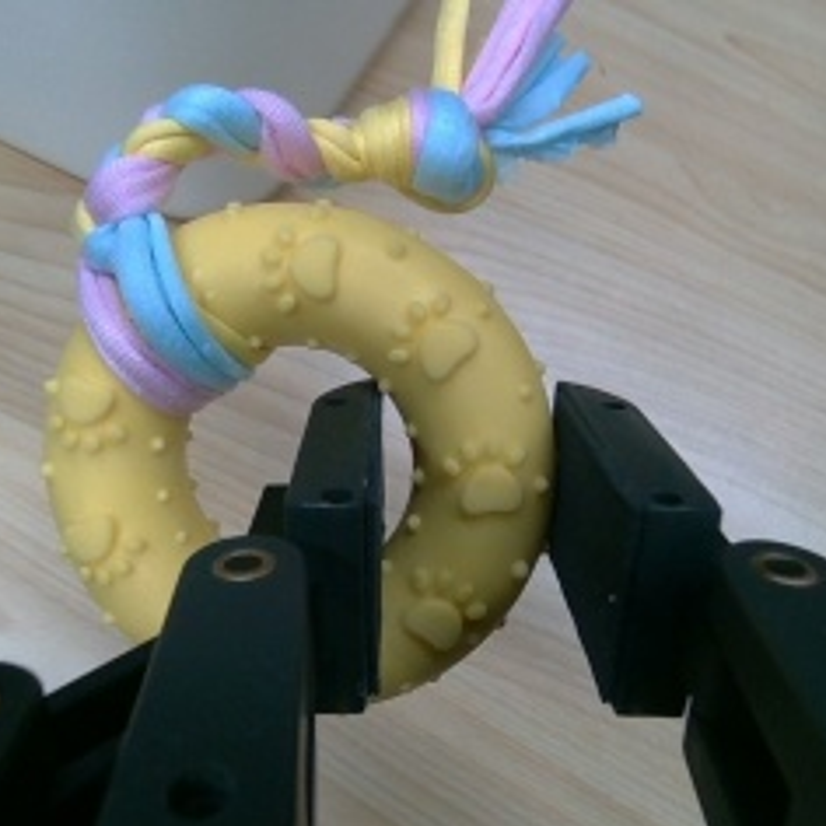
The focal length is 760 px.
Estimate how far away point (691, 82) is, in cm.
27.2
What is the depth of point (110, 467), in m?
0.095
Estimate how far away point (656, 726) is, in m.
0.208
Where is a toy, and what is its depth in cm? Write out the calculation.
Position in the image: (274, 274)
Edge pixels: (84, 263), (532, 361)
Apparent size = √((532 - 84)² + (361 - 263)²) = 459 px
True size ≈ 5.6 cm
Depth = focal length · true size / apparent size = 760 · 5.6 / 459 = 9.3 cm
